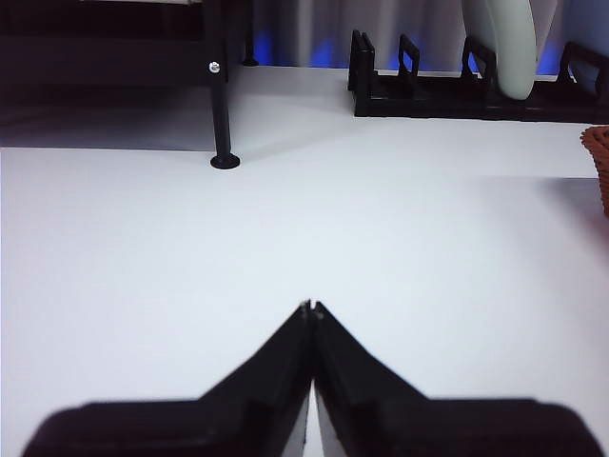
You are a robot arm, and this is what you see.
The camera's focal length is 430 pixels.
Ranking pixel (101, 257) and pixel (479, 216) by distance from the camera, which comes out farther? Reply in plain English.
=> Pixel (479, 216) is further away.
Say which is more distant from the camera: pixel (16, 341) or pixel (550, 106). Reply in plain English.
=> Pixel (550, 106), by depth.
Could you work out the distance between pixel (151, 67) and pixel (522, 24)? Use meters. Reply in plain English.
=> Just about 0.387 m.
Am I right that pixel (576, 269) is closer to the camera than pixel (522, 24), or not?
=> yes
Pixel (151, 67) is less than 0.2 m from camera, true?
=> no
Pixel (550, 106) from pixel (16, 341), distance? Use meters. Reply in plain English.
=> The distance is about 0.594 m.
